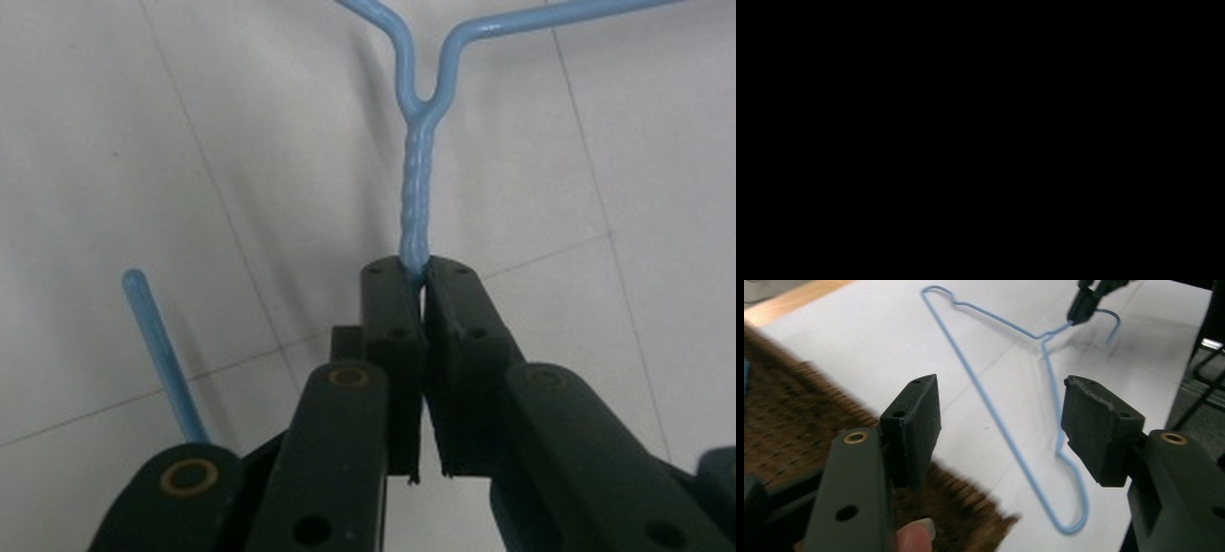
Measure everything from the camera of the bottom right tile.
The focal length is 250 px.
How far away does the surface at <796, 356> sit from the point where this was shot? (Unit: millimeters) I'd estimate 305 mm.
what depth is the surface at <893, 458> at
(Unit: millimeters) 81 mm from the camera.
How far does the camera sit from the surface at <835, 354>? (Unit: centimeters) Somewhere near 31.0 cm.
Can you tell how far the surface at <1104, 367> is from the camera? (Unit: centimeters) 30.9 cm.
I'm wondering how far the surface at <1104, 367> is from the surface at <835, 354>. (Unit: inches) Estimated: 13.4 in.
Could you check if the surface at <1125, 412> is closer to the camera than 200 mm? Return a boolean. true
